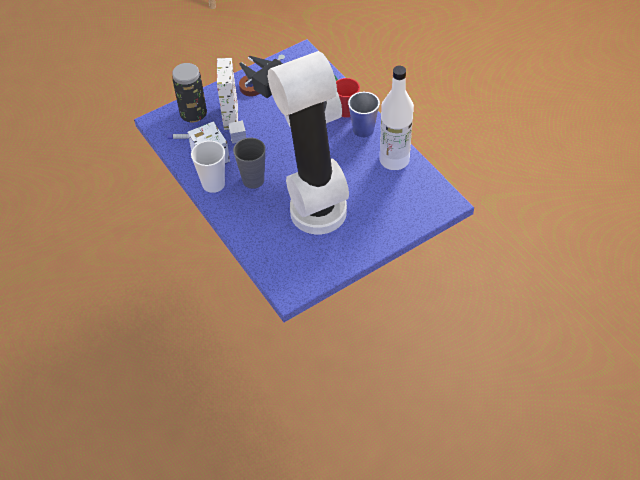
distance from camera to the jar at <189, 92>? (Unit: feet) No need to be exact. Say it as you would aloud.
=> Eight feet
What distance separates the cup at <251, 161> from the camera? (Unit: feet) No need to be exact. Say it as you would aloud.
=> Seven feet
Checking: how far is the block at <237, 131> from my camera right now? (Unit: feet) No need to be exact. Say it as you would aloud.
=> Eight feet
Is the bottle at <396, 124> or is the spot at <156, 103> the farther one from the camera?
=> The spot at <156, 103>
Is it more than 5 feet from the camera to the spot at <201, 236>? Yes or no?
=> Yes
Is the spot at <639, 288> in front of the spot at <385, 157>, as seen from the camera? Yes or no?
=> No
